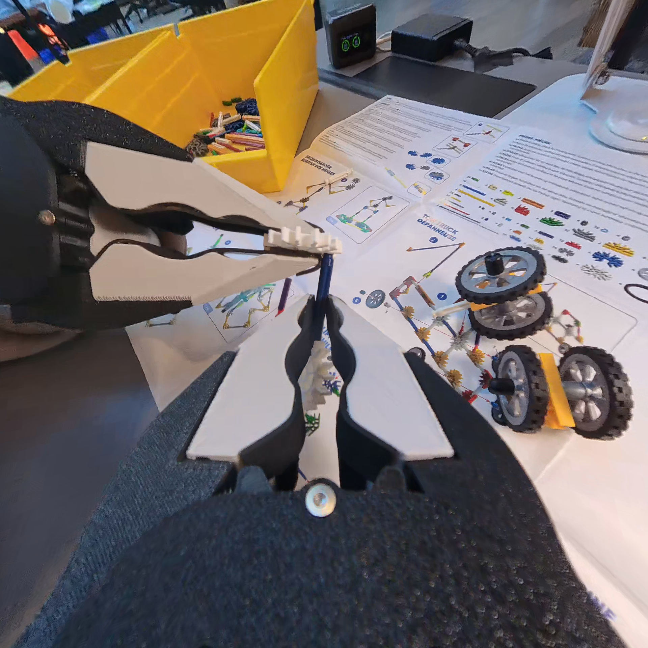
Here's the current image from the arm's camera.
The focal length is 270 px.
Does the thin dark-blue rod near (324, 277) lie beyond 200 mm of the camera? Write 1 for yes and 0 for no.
0
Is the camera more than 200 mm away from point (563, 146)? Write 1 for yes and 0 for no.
1
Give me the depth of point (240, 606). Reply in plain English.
Somewhere near 40 mm.
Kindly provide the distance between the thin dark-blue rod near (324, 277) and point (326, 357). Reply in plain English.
I'd say 41 mm.
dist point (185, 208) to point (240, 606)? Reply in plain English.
It's about 132 mm.
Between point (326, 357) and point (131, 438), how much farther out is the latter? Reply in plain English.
Depth difference is 58 mm.
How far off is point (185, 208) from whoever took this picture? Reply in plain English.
Somewhere near 120 mm.
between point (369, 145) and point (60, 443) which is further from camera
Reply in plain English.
point (369, 145)
